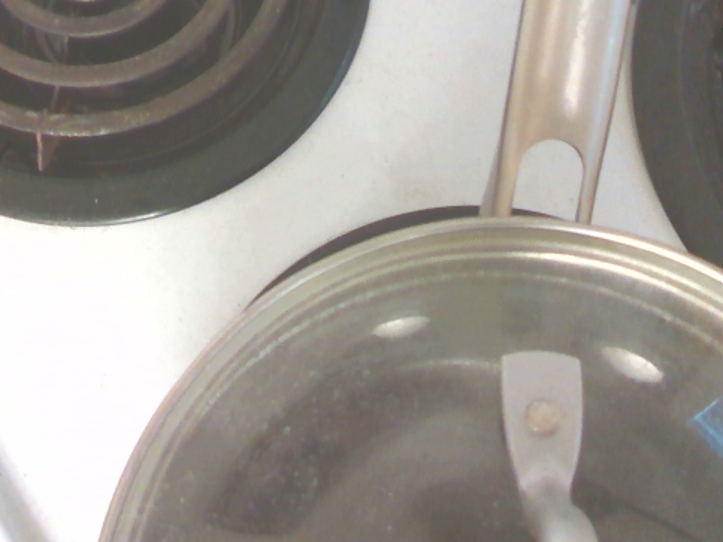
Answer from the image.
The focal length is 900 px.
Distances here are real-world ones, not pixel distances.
Operator: What is the distance between the spot at x=698, y=227 and the spot at x=283, y=144, measured point to point?
Robot: 0.135 meters
Operator: Depth of the spot at x=330, y=229 from the viewer?
Robot: 0.297 meters
Operator: I want to know how far the spot at x=224, y=303 is from the spot at x=314, y=106.
Robot: 0.073 meters
Operator: Need depth of the spot at x=698, y=227 from the camera.
Robot: 0.290 meters
